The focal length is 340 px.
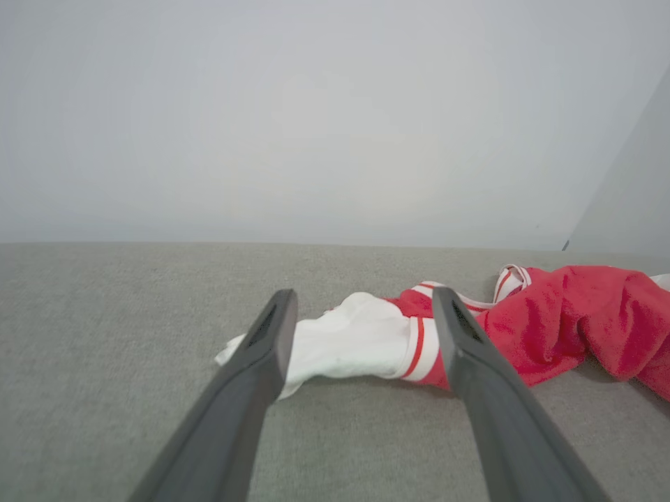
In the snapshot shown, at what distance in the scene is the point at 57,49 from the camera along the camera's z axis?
322 mm

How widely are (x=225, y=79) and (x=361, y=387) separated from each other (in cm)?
32.6

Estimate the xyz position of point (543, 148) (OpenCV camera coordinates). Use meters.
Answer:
(0.325, -0.160, 0.500)

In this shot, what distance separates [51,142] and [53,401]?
290mm

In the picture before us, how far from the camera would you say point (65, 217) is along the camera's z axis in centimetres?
42.1

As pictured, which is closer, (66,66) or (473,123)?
(66,66)

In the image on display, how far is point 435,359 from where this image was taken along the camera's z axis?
0.644 feet

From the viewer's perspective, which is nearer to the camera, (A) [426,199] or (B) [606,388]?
(B) [606,388]

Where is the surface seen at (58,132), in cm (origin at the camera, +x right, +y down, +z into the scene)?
(-28.1, -12.1, 36.4)

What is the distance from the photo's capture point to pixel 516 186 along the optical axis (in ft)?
1.74

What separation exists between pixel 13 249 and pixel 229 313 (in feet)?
0.68

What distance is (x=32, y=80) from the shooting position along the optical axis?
13.09 inches

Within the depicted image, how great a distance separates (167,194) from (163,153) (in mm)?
52

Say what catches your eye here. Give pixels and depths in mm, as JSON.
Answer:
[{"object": "pale wall", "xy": [275, 118], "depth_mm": 393}]

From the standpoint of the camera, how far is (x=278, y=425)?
202 mm

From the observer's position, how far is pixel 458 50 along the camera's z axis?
388mm

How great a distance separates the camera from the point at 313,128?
0.41 m

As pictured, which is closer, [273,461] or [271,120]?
[273,461]
